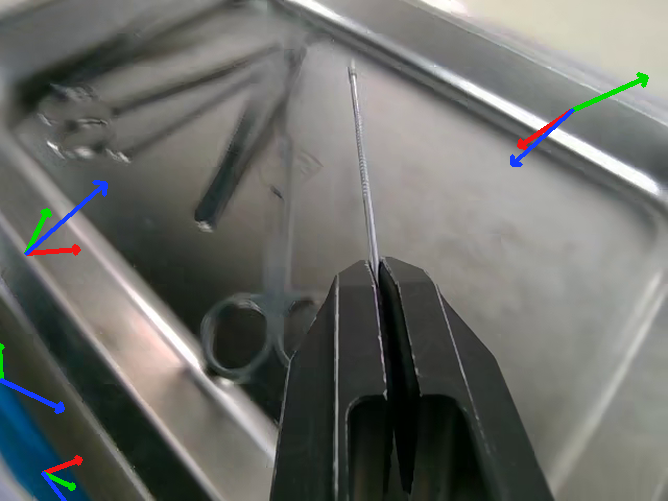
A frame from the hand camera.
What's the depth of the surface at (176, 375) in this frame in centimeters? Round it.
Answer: 11 centimetres
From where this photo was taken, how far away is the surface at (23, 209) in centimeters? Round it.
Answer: 15 centimetres
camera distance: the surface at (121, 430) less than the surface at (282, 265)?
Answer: yep
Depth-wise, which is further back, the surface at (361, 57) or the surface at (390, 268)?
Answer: the surface at (361, 57)
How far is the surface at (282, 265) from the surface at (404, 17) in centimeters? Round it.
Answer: 14 centimetres
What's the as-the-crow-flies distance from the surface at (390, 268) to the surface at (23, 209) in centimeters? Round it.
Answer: 14 centimetres
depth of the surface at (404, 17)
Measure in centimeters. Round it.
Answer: 20 centimetres
